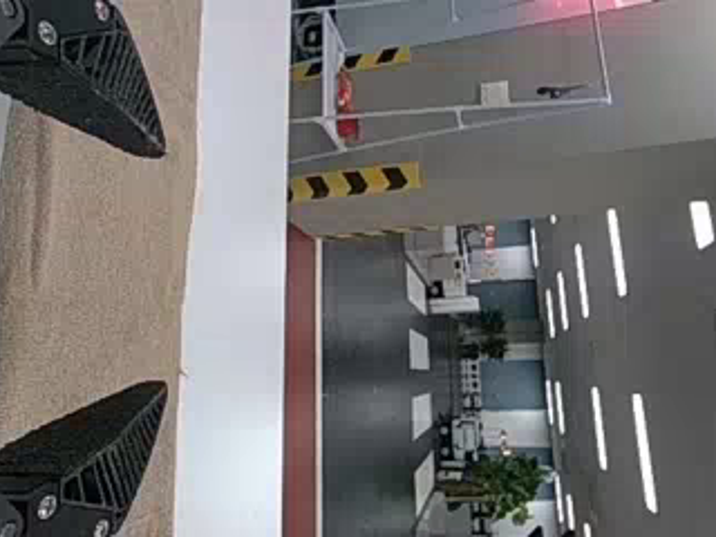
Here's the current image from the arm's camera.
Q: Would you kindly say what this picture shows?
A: It shows a sideways view of a black two-fingered gripper above a tan surface with a white edge, in a large indoor hall with plants and strip lighting.
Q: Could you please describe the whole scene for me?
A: The view is turned sideways, with two black ribbed gripper fingers over a tan surface that has a white border along its edge. Beyond it is a large indoor space with a dark floor, a reddish strip, white floor markings, green plants and rows of bright ceiling lights. A grey wall or pillar with yellow and black striped markings stands nearby, behind a pale metal frame.
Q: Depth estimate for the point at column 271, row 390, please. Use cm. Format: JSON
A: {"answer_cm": 57}
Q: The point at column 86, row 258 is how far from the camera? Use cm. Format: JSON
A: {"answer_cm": 31}
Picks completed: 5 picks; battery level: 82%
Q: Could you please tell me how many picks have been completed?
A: 5 picks have been completed.
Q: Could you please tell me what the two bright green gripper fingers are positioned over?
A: The gripper fingers are actually black, and they are over a tan surface.
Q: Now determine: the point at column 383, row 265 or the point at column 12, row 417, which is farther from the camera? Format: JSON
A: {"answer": "point at column 383, row 265"}
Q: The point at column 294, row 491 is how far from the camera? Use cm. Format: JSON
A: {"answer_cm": 265}
